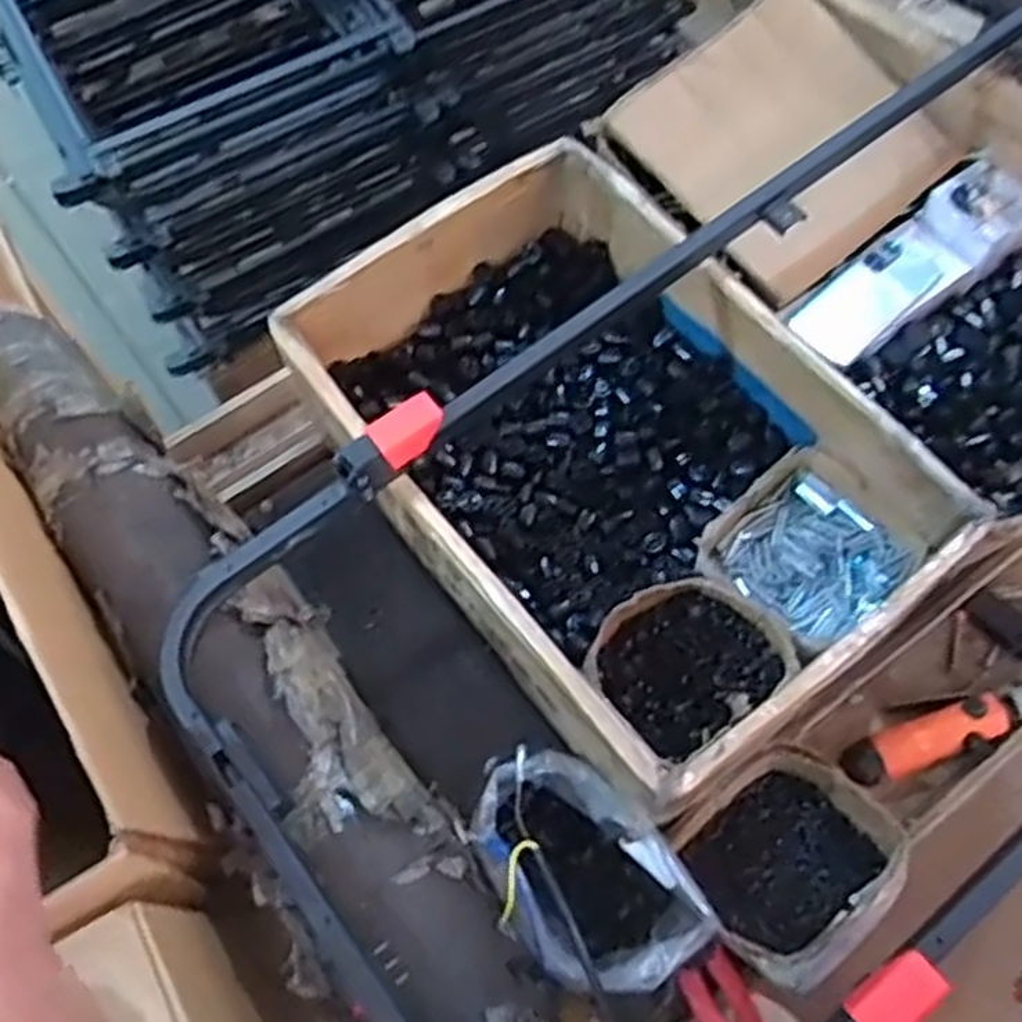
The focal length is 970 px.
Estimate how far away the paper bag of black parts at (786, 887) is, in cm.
77.9
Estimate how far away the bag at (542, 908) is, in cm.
74.3
